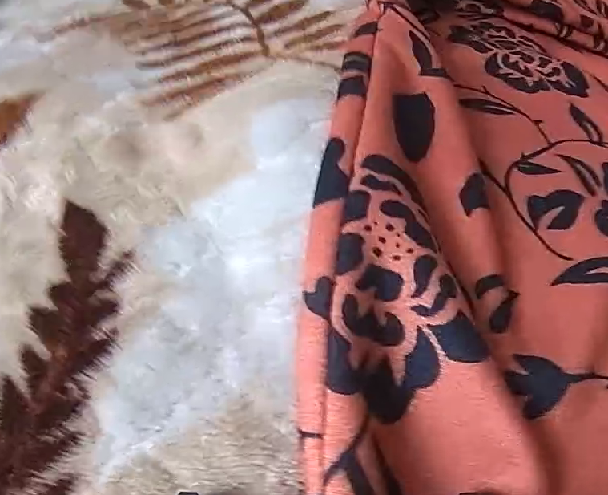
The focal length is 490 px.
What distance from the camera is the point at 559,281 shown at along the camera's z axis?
145 millimetres

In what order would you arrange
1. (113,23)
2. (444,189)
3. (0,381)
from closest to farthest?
(0,381) < (444,189) < (113,23)

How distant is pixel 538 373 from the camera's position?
127 millimetres

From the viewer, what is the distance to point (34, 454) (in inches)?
4.42

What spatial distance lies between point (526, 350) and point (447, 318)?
0.04 meters

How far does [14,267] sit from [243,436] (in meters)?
0.09

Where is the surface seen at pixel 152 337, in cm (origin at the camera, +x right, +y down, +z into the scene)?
(-4.3, 2.4, 13.2)

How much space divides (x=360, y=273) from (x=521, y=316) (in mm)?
55

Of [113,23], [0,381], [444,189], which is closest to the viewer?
[0,381]

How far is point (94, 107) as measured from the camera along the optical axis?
0.608ft

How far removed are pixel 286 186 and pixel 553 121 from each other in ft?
0.45

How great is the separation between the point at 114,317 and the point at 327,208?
67 mm

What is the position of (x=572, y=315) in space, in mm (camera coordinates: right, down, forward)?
(85, 18, 139)

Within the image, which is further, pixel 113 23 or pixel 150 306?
pixel 113 23

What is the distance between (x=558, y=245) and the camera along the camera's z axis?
0.15m

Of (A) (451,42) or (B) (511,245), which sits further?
(A) (451,42)

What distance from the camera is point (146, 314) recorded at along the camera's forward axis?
13.5cm

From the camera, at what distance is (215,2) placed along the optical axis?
0.810 ft

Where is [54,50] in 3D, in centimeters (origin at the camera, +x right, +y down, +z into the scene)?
(-12.7, -11.1, 21.9)

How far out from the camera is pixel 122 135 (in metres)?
0.17

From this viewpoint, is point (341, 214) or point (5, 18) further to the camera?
point (5, 18)

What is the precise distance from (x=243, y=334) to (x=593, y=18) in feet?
1.06

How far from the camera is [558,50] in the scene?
259 mm
